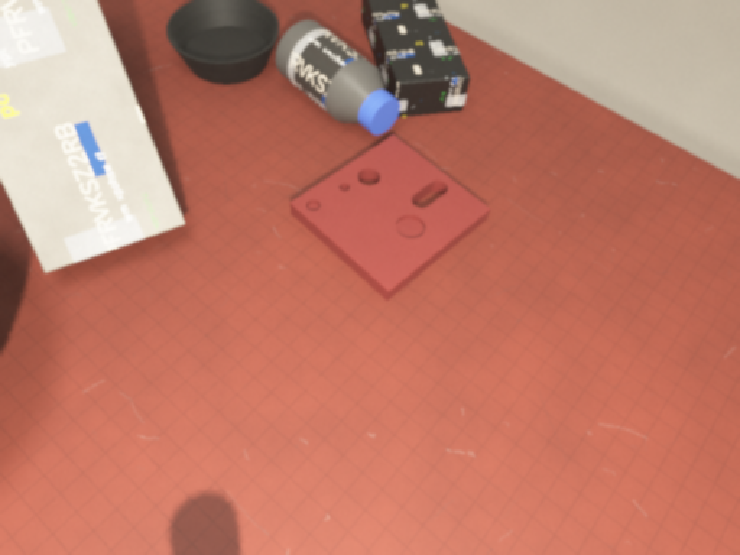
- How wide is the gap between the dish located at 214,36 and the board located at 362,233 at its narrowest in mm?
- ~118 mm
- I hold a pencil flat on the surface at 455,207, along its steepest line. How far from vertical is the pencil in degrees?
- ~90 degrees
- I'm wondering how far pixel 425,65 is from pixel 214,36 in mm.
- ~184 mm
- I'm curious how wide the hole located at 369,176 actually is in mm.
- ~16 mm
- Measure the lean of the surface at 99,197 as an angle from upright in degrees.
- ~44 degrees
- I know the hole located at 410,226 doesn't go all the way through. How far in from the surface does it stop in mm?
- ~4 mm
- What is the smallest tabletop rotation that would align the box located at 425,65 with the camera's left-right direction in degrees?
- ~78 degrees
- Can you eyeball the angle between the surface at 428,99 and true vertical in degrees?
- ~0 degrees
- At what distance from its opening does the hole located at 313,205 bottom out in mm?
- ~4 mm
